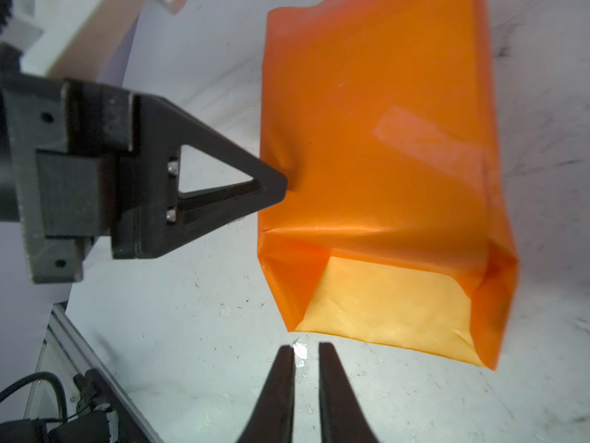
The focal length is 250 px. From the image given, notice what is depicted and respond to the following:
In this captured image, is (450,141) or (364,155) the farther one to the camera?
(364,155)

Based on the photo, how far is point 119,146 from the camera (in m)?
0.095

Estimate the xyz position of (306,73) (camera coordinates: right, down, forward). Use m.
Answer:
(0.008, -0.094, 0.166)

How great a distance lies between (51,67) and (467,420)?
28.3 cm

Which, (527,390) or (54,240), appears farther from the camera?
(527,390)

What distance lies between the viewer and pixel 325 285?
0.748ft

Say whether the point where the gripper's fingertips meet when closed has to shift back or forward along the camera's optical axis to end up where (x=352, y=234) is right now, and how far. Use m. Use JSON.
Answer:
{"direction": "forward", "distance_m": 0.041}

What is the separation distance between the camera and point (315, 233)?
148mm

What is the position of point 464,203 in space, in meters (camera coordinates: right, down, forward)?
(0.078, -0.008, 0.111)

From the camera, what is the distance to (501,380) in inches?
6.24

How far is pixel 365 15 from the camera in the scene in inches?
5.79

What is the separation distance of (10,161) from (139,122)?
0.042 m

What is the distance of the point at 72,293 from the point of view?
0.503 m

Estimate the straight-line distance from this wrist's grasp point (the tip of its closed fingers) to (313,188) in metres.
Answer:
0.088

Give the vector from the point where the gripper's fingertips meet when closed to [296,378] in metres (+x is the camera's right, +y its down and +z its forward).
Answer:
(-0.002, 0.087, 0.138)

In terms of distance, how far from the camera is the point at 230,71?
0.333 meters

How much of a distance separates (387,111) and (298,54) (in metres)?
0.080

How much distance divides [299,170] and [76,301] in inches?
22.18

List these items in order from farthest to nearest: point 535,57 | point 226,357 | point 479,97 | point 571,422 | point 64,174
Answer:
point 226,357 → point 535,57 → point 571,422 → point 479,97 → point 64,174

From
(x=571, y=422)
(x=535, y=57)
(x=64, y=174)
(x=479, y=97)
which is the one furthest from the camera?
(x=535, y=57)

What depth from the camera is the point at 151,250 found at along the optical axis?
118 millimetres

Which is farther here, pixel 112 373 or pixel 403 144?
pixel 112 373

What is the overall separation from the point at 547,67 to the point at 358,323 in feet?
0.720

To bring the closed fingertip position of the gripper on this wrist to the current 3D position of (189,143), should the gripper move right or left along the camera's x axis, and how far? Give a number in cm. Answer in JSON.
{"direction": "left", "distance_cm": 5.0}

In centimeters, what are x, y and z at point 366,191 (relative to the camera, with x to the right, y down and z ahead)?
(3.9, -1.5, 13.5)

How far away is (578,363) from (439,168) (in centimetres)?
14.2

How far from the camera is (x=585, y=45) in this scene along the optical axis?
152 millimetres
